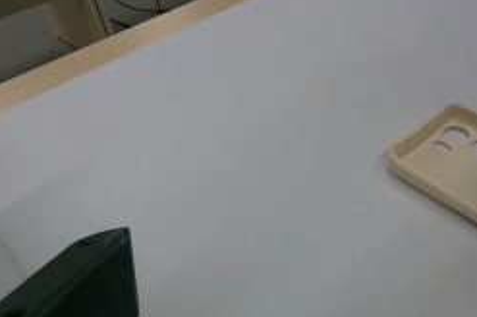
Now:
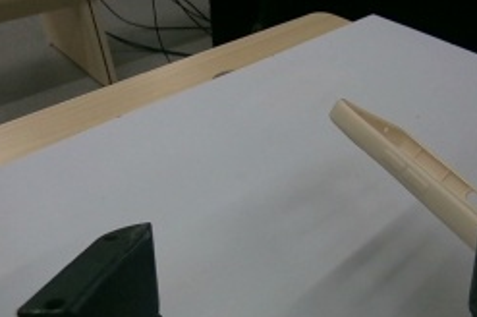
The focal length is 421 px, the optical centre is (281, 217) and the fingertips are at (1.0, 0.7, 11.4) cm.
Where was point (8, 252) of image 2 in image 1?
[26, 178]
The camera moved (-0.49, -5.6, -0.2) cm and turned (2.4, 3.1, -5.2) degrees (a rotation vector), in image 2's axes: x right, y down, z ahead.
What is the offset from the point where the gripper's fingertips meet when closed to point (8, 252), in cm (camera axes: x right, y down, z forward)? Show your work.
In image 1: (26, 178)
Lens distortion: small
With the camera's turn undone = (26, 178) rotated by (-2.4, -3.1, 5.2) degrees = (-1, 170)
Shift in y = 170 - 252 = -82 px
Pixels from centre = 170 - 217 = -47 px
Depth = (focal length * move down - pixels from centre * move ahead) / shift = (421 * (-5.6) - (-47) * (-0.2)) / (-82) = (-2357.6 - 9.4) / (-82) = -2367 / (-82) = 28.9 cm
Right of the camera ≈ -19.0 cm
Down from the camera ≈ 2.4 cm
From the fingertips = (right, down, depth) - fingertips = (-19.0, 2.4, 28.9) - (1.0, 0.7, 11.4) = (-20.0, 1.7, 17.5) cm
Would closing now pinch that exact spot? no
